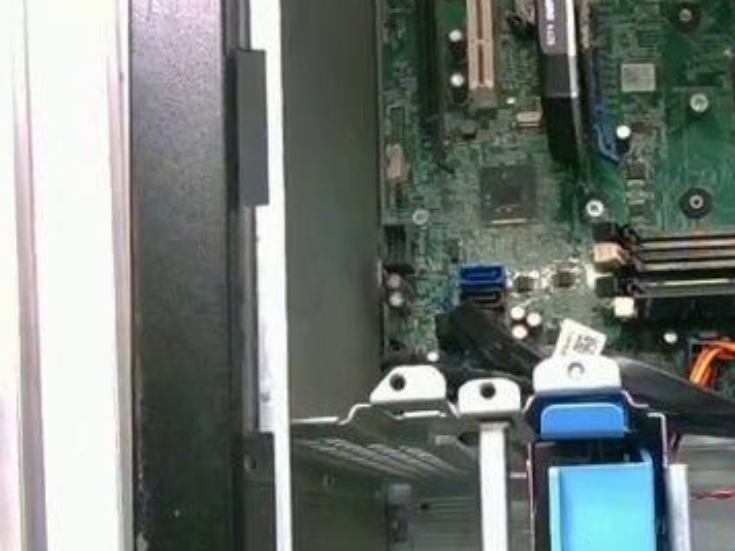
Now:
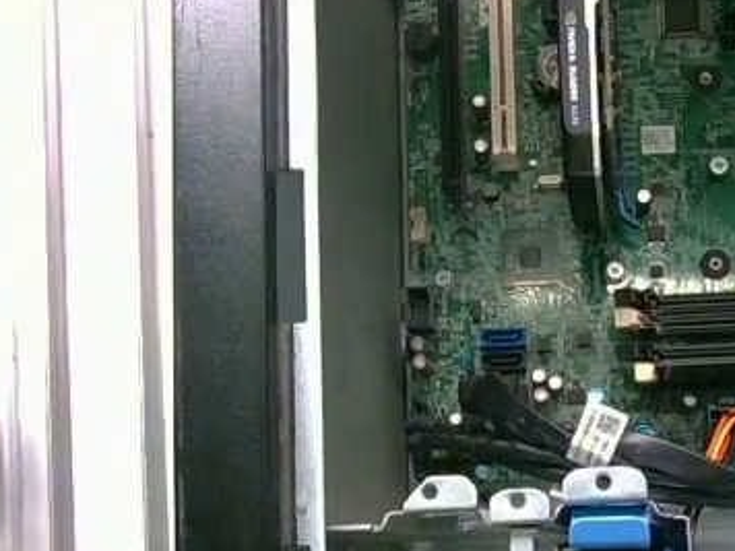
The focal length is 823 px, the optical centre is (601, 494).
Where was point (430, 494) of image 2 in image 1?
[398, 385]
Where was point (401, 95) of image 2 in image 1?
[377, 32]
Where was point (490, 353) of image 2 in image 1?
[468, 291]
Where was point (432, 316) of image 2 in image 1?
[409, 255]
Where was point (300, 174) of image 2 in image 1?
[262, 54]
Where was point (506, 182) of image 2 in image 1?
[484, 120]
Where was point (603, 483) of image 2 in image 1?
[576, 372]
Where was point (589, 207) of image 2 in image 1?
[567, 134]
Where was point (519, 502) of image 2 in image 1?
[489, 393]
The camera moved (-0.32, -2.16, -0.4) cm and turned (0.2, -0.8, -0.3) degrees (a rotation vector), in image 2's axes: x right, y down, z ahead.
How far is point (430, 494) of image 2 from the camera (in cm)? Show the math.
Match in image 1: (398, 385)
Lens distortion: small
Without the rotation = (398, 385) rotated by (-0.2, 0.8, 0.3) degrees = (411, 387)
Parallax in y = 387 − 494 = -107 px
Pixels from centre = 387 − 494 = -107 px
Depth = (focal length × move down − pixels from centre × move ahead) ÷ parallax = (823 × (-2.16) − (-107) × (-0.4)) ÷ (-107) = (-1777.68 − 42.8) ÷ (-107) = -1820.48 ÷ (-107) = 17.0 cm
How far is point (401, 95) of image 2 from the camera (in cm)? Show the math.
Match in image 1: (377, 32)
Lens distortion: small
Without the rotation = (377, 32) rotated by (-0.2, 0.8, 0.3) degrees = (392, 36)
Parallax in y = 36 − 95 = -59 px
Pixels from centre = 36 − 494 = -458 px
Depth = (focal length × move down − pixels from centre × move ahead) ÷ parallax = (823 × (-2.16) − (-458) × (-0.4)) ÷ (-59) = (-1777.68 − 183.2) ÷ (-59) = -1960.88 ÷ (-59) = 33.2 cm
